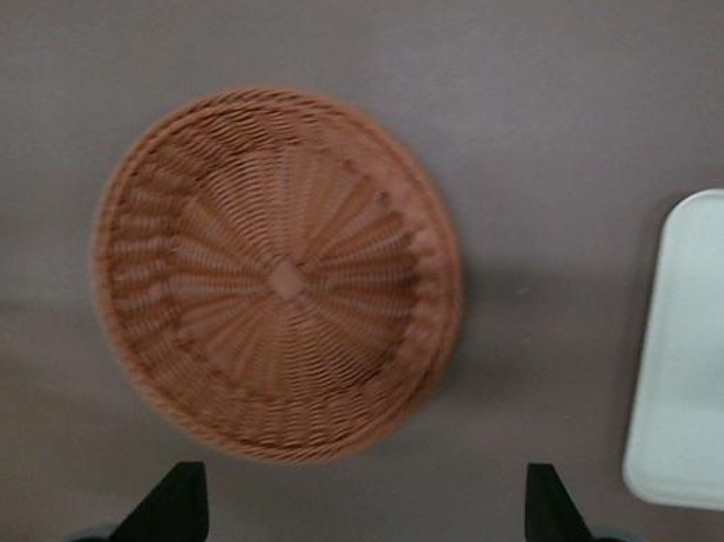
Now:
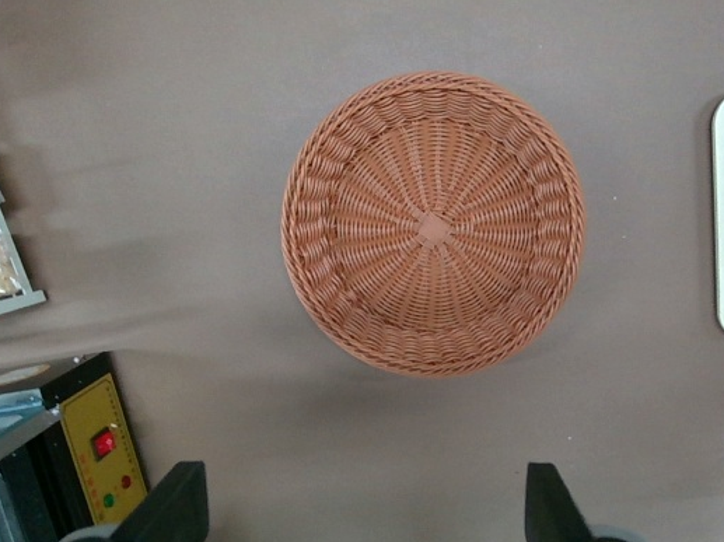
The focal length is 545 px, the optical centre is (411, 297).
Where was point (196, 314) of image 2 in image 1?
[15, 311]
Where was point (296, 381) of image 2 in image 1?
[114, 413]
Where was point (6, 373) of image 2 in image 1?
out of view
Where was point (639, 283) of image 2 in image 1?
[533, 400]
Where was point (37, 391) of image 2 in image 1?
out of view
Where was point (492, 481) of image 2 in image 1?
out of view
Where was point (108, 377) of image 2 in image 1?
out of view
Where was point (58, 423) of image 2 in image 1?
out of view
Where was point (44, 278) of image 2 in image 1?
out of view
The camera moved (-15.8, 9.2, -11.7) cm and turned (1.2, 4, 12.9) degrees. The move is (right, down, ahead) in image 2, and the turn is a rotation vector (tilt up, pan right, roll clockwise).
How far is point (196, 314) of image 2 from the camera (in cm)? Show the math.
Match in image 1: (15, 311)
Lens distortion: small
Without the rotation = (15, 311) rotated by (-1.2, -4, -12.9) degrees = (-32, 421)
Shift in x = -32 - 196 = -228 px
Pixels from centre = -32 - 411 = -443 px
Depth = (focal length * move right - pixels from centre * move ahead) / shift = (545 * (-15.8) - (-443) * (-11.7)) / (-228) = (-8611 - 5183.1) / (-228) = -13794.1 / (-228) = 60.5 cm
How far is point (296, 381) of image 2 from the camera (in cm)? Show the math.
Match in image 1: (114, 413)
Lens distortion: small
Without the rotation = (114, 413) rotated by (-1.2, -4, -12.9) degrees = (98, 501)
Shift in x = 98 - 296 = -198 px
Pixels from centre = 98 - 411 = -313 px
Depth = (focal length * move right - pixels from centre * move ahead) / shift = (545 * (-15.8) - (-313) * (-11.7)) / (-198) = (-8611 - 3662.1) / (-198) = -12273.1 / (-198) = 62.0 cm
